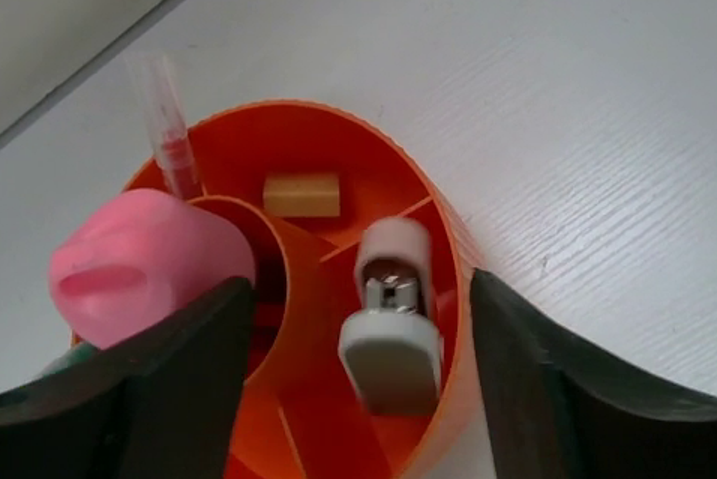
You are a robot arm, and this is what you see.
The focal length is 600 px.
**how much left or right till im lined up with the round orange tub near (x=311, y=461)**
Around 1.7 cm left.

